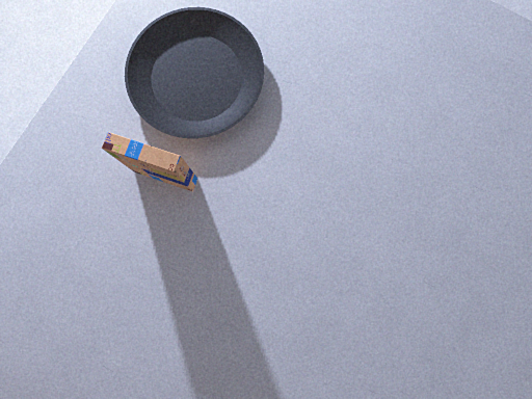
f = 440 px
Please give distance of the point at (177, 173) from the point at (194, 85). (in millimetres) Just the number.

181

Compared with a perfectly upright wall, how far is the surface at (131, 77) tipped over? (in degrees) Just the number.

52

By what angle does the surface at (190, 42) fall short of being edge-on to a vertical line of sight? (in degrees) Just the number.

90

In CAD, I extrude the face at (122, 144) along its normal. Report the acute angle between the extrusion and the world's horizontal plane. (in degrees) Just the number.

90

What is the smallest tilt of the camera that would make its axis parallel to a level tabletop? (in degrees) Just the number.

81

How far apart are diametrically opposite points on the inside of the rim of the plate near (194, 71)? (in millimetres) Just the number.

183

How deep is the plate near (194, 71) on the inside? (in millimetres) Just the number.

20

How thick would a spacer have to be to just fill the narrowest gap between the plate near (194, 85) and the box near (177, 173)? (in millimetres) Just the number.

39

